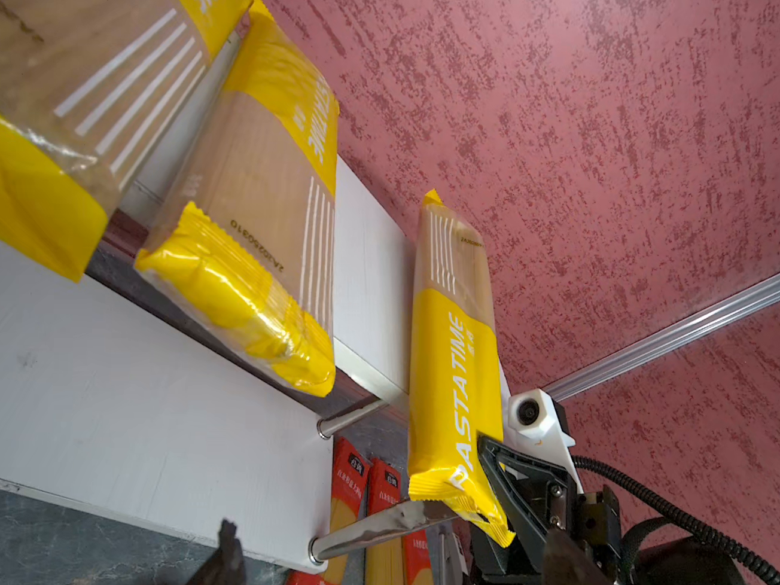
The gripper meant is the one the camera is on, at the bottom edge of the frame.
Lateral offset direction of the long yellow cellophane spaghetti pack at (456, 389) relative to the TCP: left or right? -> right
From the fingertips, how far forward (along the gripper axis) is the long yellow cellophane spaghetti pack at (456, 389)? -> 14.5 cm
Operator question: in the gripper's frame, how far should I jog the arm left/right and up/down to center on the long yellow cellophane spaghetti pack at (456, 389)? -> 4.1 cm right, 5.7 cm down
